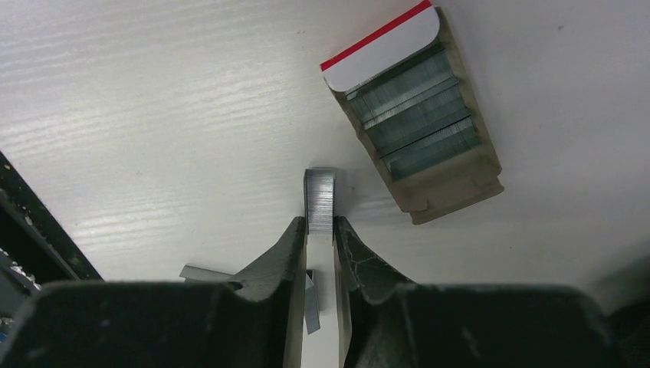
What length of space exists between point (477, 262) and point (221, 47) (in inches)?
5.89

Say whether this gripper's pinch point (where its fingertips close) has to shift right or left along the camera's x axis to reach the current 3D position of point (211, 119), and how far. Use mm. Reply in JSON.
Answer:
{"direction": "left", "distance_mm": 43}

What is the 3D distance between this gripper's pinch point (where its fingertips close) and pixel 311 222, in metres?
0.004

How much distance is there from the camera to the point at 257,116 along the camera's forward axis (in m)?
0.129

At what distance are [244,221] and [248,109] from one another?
5.7cm

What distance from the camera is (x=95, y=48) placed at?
119 mm

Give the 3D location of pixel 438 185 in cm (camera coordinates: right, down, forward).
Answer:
(4.6, 0.0, 13.3)

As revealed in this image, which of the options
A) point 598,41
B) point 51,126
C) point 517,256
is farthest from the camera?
point 517,256

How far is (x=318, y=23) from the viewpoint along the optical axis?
0.109 meters

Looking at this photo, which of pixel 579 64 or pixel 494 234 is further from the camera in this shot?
pixel 494 234

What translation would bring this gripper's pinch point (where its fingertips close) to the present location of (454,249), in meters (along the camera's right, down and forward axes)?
(0.065, 0.014, 0.010)

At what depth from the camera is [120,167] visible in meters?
0.147

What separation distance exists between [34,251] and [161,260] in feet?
0.262

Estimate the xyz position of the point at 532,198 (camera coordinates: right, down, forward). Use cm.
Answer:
(9.0, 0.6, 14.1)

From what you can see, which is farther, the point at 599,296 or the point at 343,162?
the point at 599,296

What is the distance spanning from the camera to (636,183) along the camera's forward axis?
0.439ft

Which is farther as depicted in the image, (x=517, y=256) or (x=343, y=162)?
(x=517, y=256)

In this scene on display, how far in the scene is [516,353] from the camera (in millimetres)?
30

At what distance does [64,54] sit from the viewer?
121 mm

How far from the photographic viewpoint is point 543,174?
134 mm

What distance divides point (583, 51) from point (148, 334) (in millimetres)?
141

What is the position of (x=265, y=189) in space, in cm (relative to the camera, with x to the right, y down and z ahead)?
(-2.6, 0.2, 14.8)

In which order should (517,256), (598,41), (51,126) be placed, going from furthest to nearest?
(517,256)
(51,126)
(598,41)

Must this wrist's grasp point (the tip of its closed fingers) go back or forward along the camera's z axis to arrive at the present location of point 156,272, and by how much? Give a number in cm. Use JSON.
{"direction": "forward", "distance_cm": 3.5}

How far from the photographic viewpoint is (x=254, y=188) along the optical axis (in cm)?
14.8

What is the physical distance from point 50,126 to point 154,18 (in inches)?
2.78

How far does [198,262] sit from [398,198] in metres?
0.112
